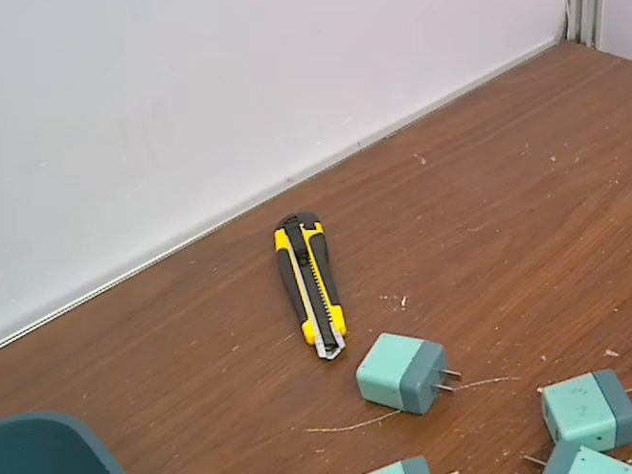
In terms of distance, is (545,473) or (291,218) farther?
(291,218)

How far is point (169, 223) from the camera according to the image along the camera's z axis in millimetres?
625

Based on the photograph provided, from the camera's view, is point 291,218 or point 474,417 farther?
point 291,218

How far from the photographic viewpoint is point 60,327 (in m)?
0.548

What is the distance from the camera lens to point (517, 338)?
42.2 cm

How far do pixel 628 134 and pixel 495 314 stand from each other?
275 millimetres

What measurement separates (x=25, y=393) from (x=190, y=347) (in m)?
0.109

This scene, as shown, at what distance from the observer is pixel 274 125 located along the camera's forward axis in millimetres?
654

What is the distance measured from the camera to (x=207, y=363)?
1.565 ft

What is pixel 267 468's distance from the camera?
390 mm

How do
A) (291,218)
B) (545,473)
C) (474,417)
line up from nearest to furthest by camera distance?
(545,473)
(474,417)
(291,218)

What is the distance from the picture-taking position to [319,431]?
1.322 ft

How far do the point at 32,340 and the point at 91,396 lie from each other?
0.287 ft

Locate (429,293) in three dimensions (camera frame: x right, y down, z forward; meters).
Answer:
(0.085, 0.040, 0.479)

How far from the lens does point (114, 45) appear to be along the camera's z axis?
1.844ft

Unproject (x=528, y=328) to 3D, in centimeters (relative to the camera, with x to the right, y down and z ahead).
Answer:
(14.6, 5.9, 42.6)

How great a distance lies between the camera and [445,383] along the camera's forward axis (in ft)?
1.334

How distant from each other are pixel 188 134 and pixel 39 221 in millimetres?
129

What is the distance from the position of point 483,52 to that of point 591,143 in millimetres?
212

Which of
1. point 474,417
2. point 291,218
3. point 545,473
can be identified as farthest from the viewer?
point 291,218

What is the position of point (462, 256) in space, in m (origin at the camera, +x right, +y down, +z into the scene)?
(0.116, 0.015, 0.505)

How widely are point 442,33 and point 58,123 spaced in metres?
0.379
